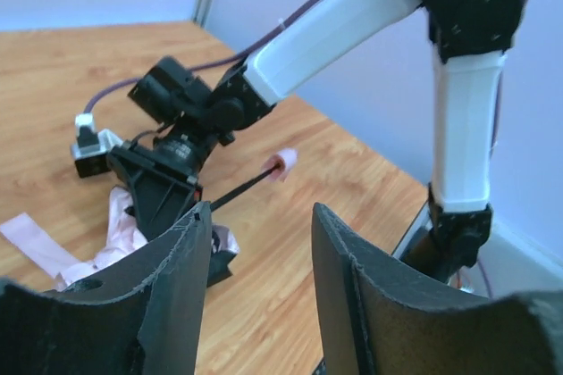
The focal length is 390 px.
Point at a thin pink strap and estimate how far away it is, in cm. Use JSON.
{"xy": [20, 229], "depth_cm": 39.1}
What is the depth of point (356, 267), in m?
0.086
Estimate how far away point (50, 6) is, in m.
0.714
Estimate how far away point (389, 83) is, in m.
0.800
